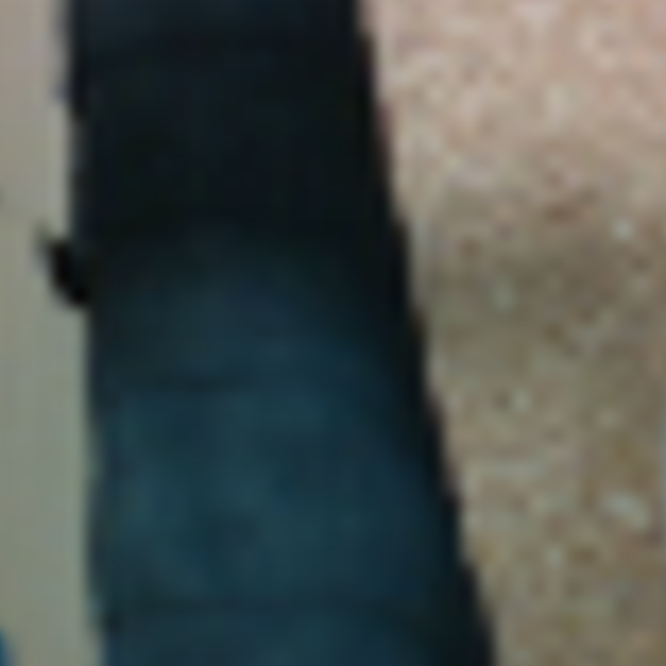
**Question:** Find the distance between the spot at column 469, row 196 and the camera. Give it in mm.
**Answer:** 341

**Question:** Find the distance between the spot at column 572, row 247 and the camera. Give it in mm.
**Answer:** 326

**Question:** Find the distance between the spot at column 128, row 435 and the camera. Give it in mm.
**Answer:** 140

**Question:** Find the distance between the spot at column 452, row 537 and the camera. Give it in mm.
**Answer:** 135

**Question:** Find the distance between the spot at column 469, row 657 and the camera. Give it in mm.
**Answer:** 128

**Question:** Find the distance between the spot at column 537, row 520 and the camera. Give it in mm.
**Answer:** 300

